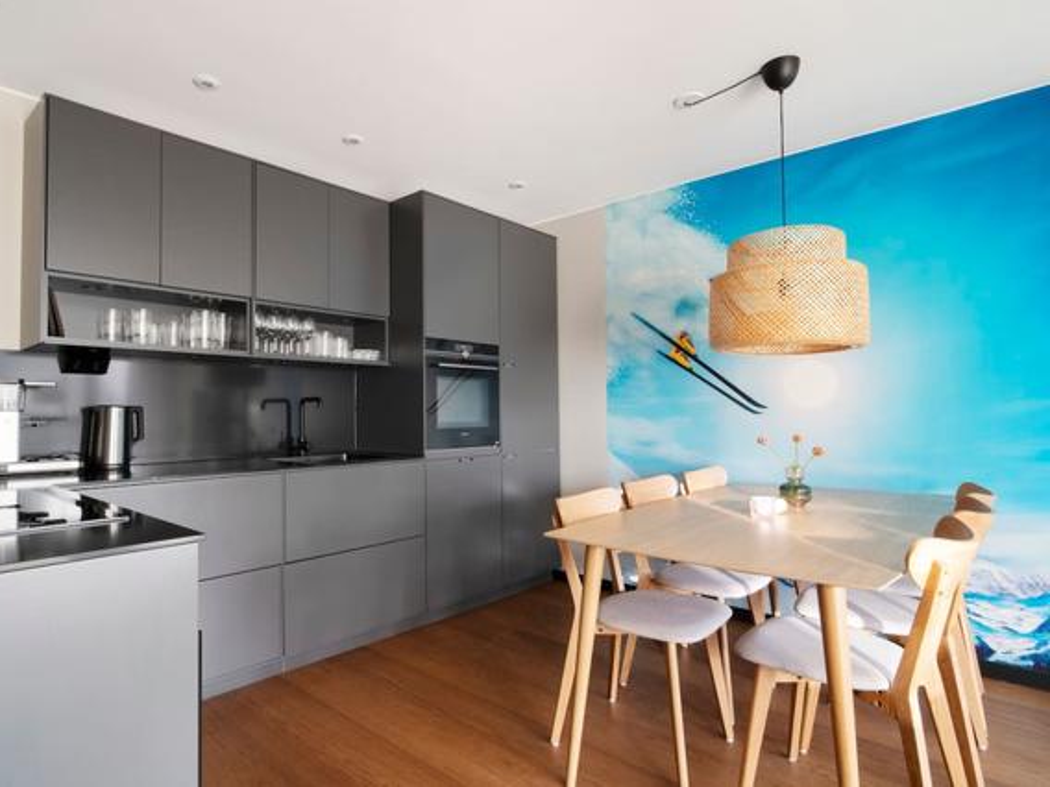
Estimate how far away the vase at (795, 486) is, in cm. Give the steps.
Opposite edges: (795, 465), (795, 508)
Actual size ≈ 17.4 cm
Apparent size = 508 - 465 = 43 px
Focal length ≈ 590 px
Distance from the camera = focal length × actual size / apparent size = 590 × 17.4 / 43 = 238.7 cm
